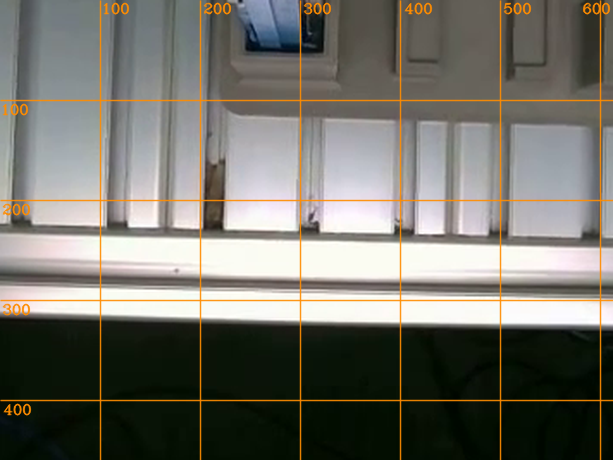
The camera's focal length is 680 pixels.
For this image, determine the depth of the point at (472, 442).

114.3 cm.

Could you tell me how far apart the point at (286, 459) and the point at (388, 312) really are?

90.9 cm.

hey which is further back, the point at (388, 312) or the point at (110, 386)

The point at (110, 386).

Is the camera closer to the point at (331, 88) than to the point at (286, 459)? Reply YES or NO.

YES.

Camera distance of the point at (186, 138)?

28.4 cm.

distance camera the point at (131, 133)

28.4 cm.

